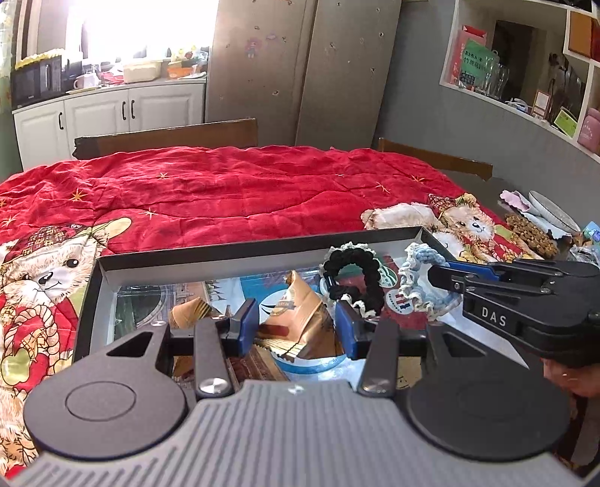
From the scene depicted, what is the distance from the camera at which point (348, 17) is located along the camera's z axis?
3.346ft

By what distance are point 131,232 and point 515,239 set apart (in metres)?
0.577

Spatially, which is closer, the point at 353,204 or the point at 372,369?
the point at 372,369

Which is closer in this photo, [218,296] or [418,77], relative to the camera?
[218,296]

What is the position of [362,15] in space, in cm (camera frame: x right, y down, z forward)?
(32.4, -110.3, 102.4)

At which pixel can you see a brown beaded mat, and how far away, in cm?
[533,234], 45.2 cm

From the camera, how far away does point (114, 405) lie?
45 millimetres

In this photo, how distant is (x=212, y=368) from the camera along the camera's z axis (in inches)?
2.71

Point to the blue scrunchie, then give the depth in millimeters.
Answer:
(413, 277), 206 millimeters

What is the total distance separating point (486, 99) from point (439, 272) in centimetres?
108.0

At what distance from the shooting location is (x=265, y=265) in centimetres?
23.7

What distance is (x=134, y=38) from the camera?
1.310 metres

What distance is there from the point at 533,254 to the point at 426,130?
101.1cm

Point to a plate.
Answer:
(551, 210)

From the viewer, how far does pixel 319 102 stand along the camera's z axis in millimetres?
1268

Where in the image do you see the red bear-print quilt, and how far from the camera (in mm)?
(225,195), 351 mm

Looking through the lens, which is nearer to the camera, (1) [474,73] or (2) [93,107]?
(1) [474,73]

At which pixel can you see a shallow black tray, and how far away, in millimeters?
(225, 259), 221 millimeters

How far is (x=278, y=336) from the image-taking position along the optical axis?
131 millimetres

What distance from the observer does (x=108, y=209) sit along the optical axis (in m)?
0.294

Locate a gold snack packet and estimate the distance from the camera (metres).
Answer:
(300, 307), 0.137 metres

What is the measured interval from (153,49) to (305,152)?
172.6 cm

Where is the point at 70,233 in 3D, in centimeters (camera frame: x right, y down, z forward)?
(-25.9, -0.5, 24.2)
